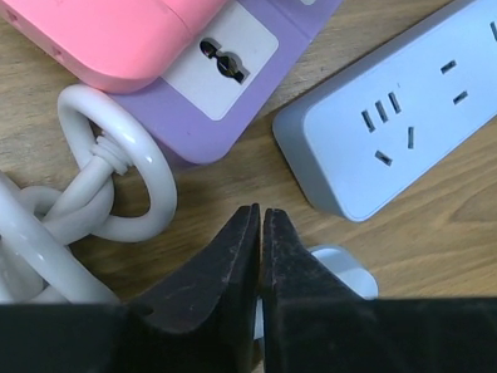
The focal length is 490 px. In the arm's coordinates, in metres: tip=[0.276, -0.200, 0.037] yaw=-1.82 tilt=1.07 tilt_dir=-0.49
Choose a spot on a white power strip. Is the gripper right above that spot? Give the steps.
White power strip: pixel (358, 140)
Going straight down, the gripper lands at: (235, 217)
Gap right in the image ≈ 0.032 m
Gap up in the image ≈ 0.025 m
Image right, in the arm's axes = (cos(yaw), sin(yaw)) = (cos(-1.82), sin(-1.82)) = (-0.247, -0.969)
Image up, in the arm's axes = (-sin(yaw), cos(yaw)) = (0.969, -0.247)
Move = gap right × image right + gap up × image up = 0.032 × (-0.247, -0.969) + 0.025 × (0.969, -0.247) = (0.016, -0.037) m
Target = tip + move = (0.276, -0.200) + (0.016, -0.037) = (0.292, -0.237) m
Length of the move = √(0.016² + (-0.037)²) = 0.040 m
Lined up (within 0.02 m)? 0.040 ≥ 0.02, so no
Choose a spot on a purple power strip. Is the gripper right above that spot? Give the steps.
Purple power strip: pixel (193, 140)
Going straight down, the gripper lands at: (235, 217)
Gap right in the image ≈ -0.023 m
Gap up in the image ≈ 0.021 m
Image right, in the arm's axes = (cos(yaw), sin(yaw)) = (cos(-1.82), sin(-1.82)) = (-0.247, -0.969)
Image up, in the arm's axes = (-sin(yaw), cos(yaw)) = (0.969, -0.247)
Move = gap right × image right + gap up × image up = -0.023 × (-0.247, -0.969) + 0.021 × (0.969, -0.247) = (0.026, 0.017) m
Target = tip + move = (0.276, -0.200) + (0.026, 0.017) = (0.302, -0.183) m
Length of the move = √(0.026² + 0.017²) = 0.031 m
Lined up (within 0.02 m)? 0.031 ≥ 0.02, so no
